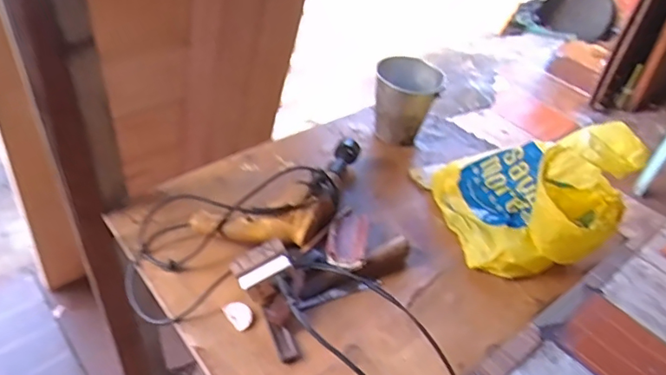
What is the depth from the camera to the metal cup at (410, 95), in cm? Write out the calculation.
Edges: (408, 56), (408, 145)
True span parallel to the image plane ≈ 19.2 cm
Span in the image = 145 - 56 = 89 px
Focal length ≈ 530 px
Distance = focal length * true span / span in the image = 530 * 19.2 / 89 = 114.3 cm
